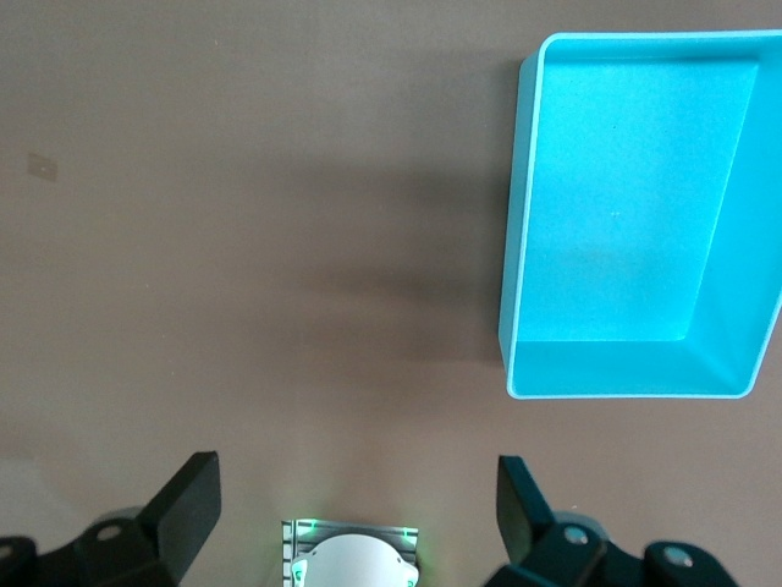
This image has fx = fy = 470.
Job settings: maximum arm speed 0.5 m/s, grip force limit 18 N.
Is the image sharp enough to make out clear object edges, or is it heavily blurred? Sharp, with clear edges
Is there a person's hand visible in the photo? No, there isn't
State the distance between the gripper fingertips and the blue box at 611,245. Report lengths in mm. 436 mm
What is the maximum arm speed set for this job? 0.5 m/s
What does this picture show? An empty light blue plastic bin sits on a plain brownish-grey surface, with black gripper fingers and a white rounded device at the bottom edge.
